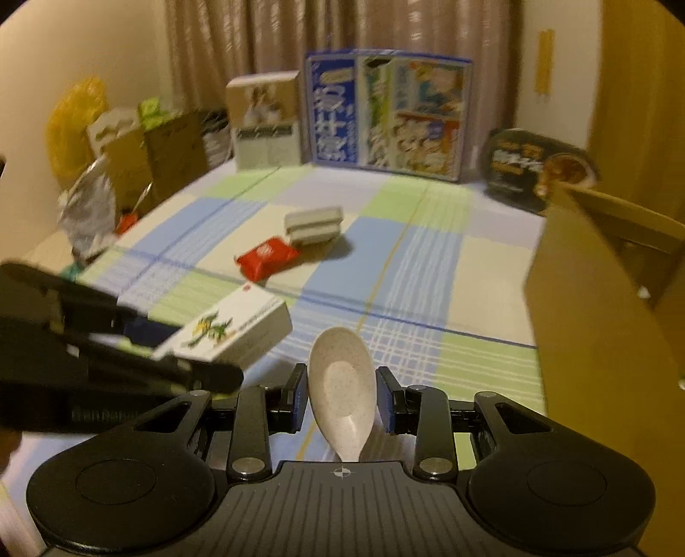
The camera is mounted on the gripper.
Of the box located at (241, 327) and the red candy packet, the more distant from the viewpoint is the red candy packet.
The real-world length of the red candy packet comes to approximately 6cm.
